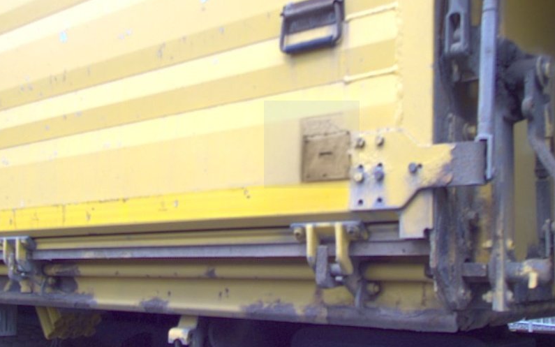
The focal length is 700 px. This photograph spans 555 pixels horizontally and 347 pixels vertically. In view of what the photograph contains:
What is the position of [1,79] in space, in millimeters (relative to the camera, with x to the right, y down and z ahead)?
(-645, -213, 1614)

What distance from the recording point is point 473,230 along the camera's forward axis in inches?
40.7

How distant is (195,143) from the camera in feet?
5.92

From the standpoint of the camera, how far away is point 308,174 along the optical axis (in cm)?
166

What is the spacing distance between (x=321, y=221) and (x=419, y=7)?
41 cm

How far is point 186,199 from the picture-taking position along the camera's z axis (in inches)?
70.8

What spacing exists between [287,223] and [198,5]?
1.51 feet

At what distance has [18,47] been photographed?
1595 mm

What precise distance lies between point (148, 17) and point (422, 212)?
70 centimetres

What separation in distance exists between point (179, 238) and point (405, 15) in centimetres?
61

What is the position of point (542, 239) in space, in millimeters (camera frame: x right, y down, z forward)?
(459, 115, 1250)

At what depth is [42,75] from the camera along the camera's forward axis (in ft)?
5.27

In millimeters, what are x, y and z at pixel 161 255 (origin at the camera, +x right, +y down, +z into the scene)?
(-259, 177, 1530)

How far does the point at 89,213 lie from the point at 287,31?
79 cm

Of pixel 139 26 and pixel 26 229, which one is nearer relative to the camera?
pixel 139 26

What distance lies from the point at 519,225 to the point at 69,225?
0.99m

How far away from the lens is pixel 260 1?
141 centimetres

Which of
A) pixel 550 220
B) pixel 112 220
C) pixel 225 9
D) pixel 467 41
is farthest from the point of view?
pixel 112 220

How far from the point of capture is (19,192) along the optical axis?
1.89m

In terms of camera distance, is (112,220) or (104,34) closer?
(104,34)

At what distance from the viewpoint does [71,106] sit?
74.0 inches

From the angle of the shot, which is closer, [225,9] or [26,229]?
[225,9]

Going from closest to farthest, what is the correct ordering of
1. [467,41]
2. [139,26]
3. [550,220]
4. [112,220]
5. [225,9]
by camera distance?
[550,220]
[467,41]
[225,9]
[139,26]
[112,220]
